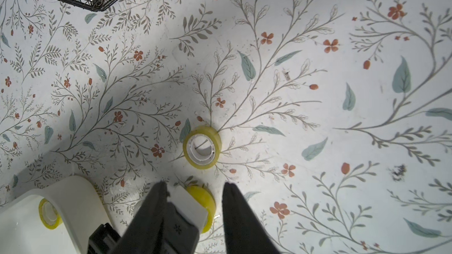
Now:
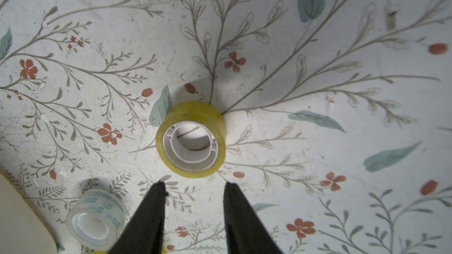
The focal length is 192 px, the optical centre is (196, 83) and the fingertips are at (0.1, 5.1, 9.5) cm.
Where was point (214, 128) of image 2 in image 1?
[212, 137]
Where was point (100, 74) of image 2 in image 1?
[154, 115]
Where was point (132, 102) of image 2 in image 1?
[170, 129]
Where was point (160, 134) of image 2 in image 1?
[185, 144]
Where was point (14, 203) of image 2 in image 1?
[96, 207]
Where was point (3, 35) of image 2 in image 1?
[109, 100]
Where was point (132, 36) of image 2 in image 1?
[170, 95]
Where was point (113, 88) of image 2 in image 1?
[160, 123]
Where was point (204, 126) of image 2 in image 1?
[209, 139]
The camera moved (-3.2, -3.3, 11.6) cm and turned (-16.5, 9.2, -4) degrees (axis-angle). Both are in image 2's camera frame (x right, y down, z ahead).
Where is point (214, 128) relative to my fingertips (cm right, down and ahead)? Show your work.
Same point in image 1: (212, 137)
Lens distortion: small
With the camera's turn undone = (212, 137) rotated by (16.5, -9.2, 4) degrees = (179, 80)
Shift in y = 80 - 128 = -48 px
Pixels from centre = 80 - 83 = -3 px
Depth = (focal length * move down - pixels from centre * move ahead) / shift = (192 * (-3.3) - (-3) * 11.6) / (-48) = (-633.6 - (-34.8)) / (-48) = -598.8 / (-48) = 12.5 cm
Right of the camera: about 1.2 cm
Down from the camera: about 2.7 cm
From the fingertips = (right, down, depth) - fingertips = (1.2, 2.7, 12.5) - (0.1, 5.1, 9.5) = (1.1, -2.4, 3.0) cm
Is that point where the fingertips would close? no
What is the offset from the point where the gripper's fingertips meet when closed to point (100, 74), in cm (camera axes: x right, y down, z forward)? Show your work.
Same point in image 1: (154, 115)
Lens distortion: small
With the camera's turn undone = (154, 115) rotated by (16.5, -9.2, 4) degrees = (120, 55)
Shift in x = 120 - 100 = 20 px
Pixels from centre = 120 - 196 = -76 px
Depth = (focal length * move right - pixels from centre * move ahead) / shift = (192 * (-3.2) - (-76) * 11.6) / 20 = (-614.4 - (-881.6)) / 20 = 267.2 / 20 = 13.4 cm
Right of the camera = (x - centre x) * depth / focal length = (100 - 196) * 13.4 / 192 = -6.7 cm
Down from the camera = (y - centre y) * depth / focal length = (74 - 83) * 13.4 / 192 = -0.6 cm
From the fingertips = (right, down, depth) - fingertips = (-6.7, -0.6, 13.4) - (0.1, 5.1, 9.5) = (-6.8, -5.7, 3.9) cm
Is that point where the fingertips would close? no
